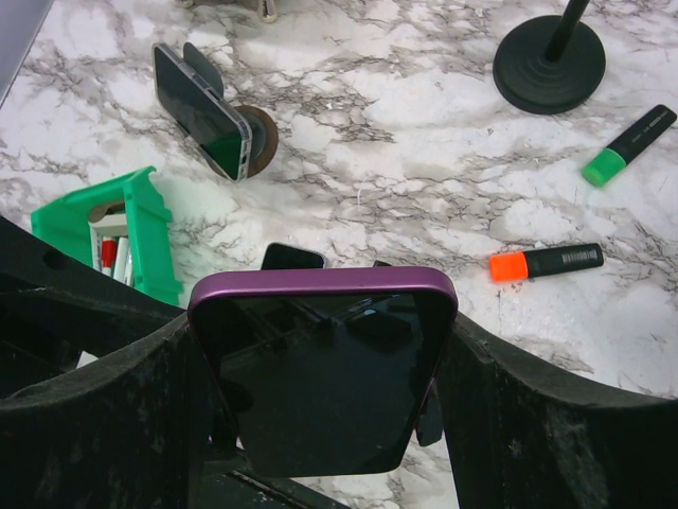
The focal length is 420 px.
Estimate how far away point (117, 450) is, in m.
0.076
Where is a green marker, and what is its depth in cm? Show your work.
Position in the image: (639, 137)
Opposite edges: (621, 135), (638, 155)
Apparent span = sqrt((638 - 621)^2 + (155 - 135)^2) = 26 px
Real span ≈ 2.6 cm
Distance = focal length * real span / apparent span = 420 * 2.6 / 26 = 42.0 cm
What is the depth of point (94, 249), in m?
0.495
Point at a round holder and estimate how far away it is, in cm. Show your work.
Position in the image: (542, 87)
Opposite edges: (498, 49), (600, 81)
Apparent span = sqrt((600 - 498)^2 + (81 - 49)^2) = 107 px
Real span ≈ 11.0 cm
Distance = focal length * real span / apparent span = 420 * 11.0 / 107 = 43.2 cm
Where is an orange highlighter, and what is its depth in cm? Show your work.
Position in the image: (554, 260)
Opposite edges: (491, 269), (602, 255)
Apparent span = sqrt((602 - 491)^2 + (269 - 255)^2) = 112 px
Real span ≈ 10.6 cm
Distance = focal length * real span / apparent span = 420 * 10.6 / 112 = 39.8 cm
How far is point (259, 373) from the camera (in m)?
0.127
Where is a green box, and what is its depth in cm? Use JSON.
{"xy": [59, 223], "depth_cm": 46.4}
